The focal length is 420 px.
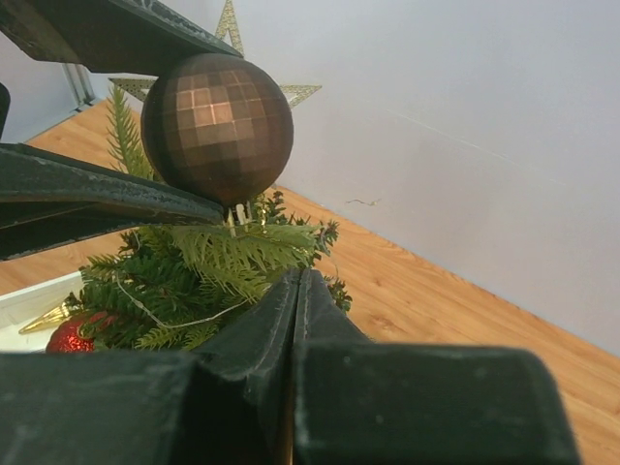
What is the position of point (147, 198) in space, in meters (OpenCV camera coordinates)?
(-0.044, -0.009, 0.112)

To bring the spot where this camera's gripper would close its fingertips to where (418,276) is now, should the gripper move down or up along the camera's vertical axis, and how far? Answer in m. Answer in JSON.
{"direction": "down", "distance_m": 0.055}

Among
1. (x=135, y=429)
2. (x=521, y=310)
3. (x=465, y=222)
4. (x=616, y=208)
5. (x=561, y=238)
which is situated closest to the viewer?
(x=135, y=429)

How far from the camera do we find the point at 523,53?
1.429ft

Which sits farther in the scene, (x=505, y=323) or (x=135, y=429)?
(x=505, y=323)

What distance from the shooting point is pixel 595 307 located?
1.920 feet

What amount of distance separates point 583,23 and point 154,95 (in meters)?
0.44

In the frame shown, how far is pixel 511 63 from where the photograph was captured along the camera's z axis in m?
0.45

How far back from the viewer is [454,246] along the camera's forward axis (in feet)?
2.15

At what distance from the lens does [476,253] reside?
638 mm

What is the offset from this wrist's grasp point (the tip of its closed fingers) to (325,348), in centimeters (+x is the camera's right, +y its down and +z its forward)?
(0.6, -0.7, -11.4)

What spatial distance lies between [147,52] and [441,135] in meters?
0.48

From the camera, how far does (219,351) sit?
78mm

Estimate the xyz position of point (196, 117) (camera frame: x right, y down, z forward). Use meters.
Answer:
(-0.032, -0.032, 0.116)

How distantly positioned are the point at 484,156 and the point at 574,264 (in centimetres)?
19.9

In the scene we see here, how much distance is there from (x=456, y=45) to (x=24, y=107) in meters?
0.83

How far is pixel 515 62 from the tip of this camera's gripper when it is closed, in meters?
0.42

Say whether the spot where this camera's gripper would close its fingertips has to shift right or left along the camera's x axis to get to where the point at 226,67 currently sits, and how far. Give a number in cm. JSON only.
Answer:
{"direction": "left", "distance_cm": 2.0}

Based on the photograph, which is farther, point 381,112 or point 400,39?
point 381,112

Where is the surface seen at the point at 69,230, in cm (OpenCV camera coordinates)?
(-7.7, -0.1, 13.2)

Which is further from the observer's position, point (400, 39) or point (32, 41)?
point (400, 39)

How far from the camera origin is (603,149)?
45.2 cm

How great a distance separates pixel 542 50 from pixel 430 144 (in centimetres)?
17.3

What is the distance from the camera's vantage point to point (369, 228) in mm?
729

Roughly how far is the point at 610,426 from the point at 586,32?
49.9cm

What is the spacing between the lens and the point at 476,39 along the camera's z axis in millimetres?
451

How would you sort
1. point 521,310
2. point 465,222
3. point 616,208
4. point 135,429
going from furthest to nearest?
point 521,310 > point 465,222 > point 616,208 > point 135,429
